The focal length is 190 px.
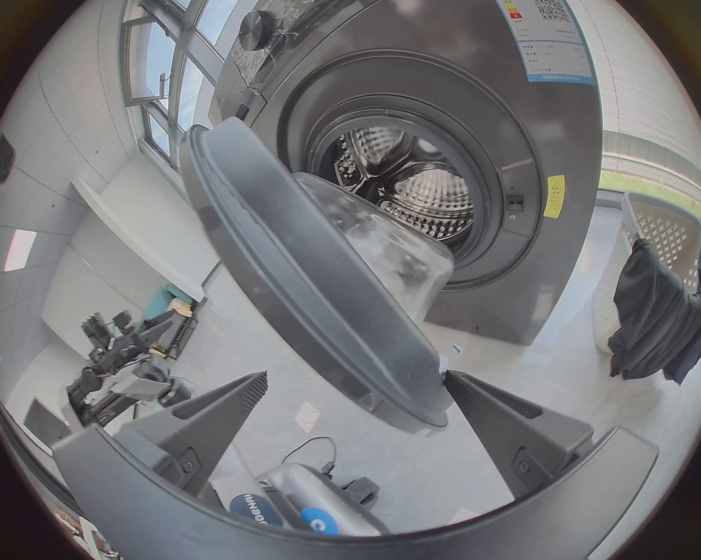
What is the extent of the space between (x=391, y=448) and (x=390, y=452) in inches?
0.50

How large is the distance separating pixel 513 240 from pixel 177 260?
12.614ft

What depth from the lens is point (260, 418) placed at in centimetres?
73.3

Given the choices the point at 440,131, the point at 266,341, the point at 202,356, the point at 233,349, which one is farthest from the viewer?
the point at 202,356

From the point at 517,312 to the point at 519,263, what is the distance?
0.161 m

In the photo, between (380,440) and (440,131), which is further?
(380,440)

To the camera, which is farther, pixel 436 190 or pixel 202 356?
pixel 202 356

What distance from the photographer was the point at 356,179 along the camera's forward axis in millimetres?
611

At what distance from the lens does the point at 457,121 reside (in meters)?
0.139

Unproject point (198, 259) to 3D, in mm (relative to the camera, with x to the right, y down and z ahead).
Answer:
(-2723, -365, 2836)

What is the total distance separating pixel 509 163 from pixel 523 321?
35.7 cm

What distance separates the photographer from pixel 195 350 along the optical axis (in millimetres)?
1683

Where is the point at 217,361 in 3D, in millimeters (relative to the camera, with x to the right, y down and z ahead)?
(-1084, 667, 1272)

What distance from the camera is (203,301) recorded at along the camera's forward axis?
2469 mm

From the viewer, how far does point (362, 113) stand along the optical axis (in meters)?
0.182

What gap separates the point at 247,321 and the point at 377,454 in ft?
4.217

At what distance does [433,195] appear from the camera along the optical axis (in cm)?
52.5

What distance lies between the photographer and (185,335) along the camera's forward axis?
1.939m

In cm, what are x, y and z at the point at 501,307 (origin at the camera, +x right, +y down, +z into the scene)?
(31.8, 5.8, 33.5)

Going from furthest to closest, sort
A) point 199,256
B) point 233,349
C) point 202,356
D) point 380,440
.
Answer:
point 199,256 → point 202,356 → point 233,349 → point 380,440

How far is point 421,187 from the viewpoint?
52.9 centimetres

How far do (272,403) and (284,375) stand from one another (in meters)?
0.149

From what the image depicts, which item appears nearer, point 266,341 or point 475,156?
point 475,156
